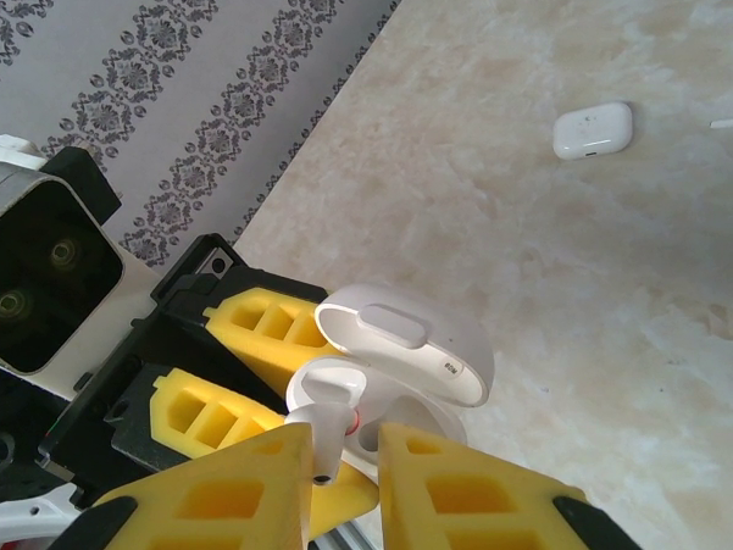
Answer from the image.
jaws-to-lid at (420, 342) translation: Right: 1.6 cm, up: 1.2 cm and forward: 1.8 cm
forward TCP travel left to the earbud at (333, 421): 0.8 cm
